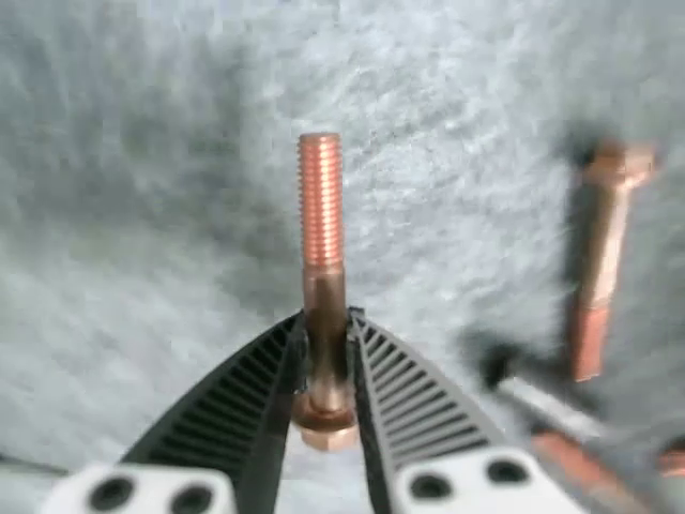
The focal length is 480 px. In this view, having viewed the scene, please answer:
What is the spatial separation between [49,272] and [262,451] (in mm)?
114

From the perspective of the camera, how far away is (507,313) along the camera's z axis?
15.3cm

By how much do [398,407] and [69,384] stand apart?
0.437 ft

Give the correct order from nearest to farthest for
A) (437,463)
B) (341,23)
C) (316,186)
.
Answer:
(437,463) < (316,186) < (341,23)

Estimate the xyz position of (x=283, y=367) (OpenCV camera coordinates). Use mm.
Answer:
(-13, 24, 104)

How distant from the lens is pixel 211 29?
0.139 m

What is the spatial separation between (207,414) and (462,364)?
0.308 ft

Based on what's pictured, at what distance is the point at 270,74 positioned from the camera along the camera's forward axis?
0.141 meters

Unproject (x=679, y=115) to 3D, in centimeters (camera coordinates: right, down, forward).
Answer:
(9.5, -4.0, 13.6)

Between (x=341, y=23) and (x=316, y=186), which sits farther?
(x=341, y=23)

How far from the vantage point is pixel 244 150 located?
0.479ft

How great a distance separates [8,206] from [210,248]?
0.219 ft

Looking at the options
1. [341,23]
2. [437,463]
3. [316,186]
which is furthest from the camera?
[341,23]

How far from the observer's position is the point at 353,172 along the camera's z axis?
0.146 metres

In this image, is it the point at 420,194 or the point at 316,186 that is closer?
the point at 316,186

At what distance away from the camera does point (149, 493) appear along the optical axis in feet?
0.225

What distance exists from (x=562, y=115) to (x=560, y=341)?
6.9 cm

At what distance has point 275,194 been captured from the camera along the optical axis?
0.149 m

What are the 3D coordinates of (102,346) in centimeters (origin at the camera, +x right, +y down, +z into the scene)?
(-8.2, 3.1, 16.5)

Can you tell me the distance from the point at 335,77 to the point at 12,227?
0.115 meters

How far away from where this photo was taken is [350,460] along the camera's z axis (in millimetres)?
169

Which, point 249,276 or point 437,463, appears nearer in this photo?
point 437,463

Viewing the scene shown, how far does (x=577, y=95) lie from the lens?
5.39 inches
